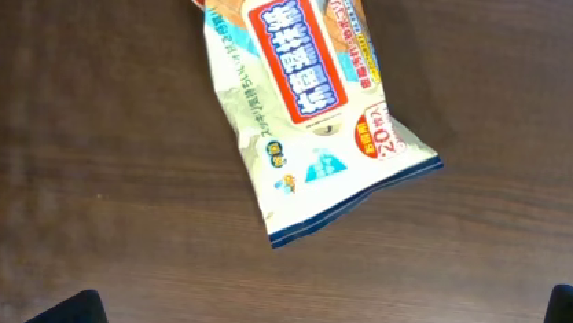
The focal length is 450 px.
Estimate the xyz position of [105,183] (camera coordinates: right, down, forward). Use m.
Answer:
(-0.134, 0.016, 0.347)

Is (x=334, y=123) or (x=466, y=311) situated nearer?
(x=334, y=123)

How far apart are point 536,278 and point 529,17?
8.36 inches

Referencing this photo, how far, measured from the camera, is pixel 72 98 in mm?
347

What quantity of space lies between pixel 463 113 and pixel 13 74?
0.344 meters

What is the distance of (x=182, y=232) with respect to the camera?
0.347 metres

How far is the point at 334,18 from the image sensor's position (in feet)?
0.998

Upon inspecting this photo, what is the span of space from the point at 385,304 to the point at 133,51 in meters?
0.274

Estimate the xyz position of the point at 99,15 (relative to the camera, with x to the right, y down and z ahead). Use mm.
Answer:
(-139, -109, 347)

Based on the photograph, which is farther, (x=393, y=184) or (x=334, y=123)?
(x=393, y=184)

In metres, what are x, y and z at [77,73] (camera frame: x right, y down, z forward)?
(-0.155, -0.066, 0.347)

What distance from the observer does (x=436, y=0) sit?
1.125 ft

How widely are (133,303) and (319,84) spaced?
0.214 metres

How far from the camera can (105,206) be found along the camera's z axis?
1.140 ft

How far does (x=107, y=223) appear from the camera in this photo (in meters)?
0.348

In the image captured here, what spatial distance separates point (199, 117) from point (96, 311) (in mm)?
259

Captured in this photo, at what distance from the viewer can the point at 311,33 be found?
308 millimetres

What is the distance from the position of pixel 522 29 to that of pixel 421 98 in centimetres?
10.2

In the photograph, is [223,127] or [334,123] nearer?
[334,123]

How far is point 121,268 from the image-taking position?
34.8 cm

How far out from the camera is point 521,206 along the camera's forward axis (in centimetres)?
34.3
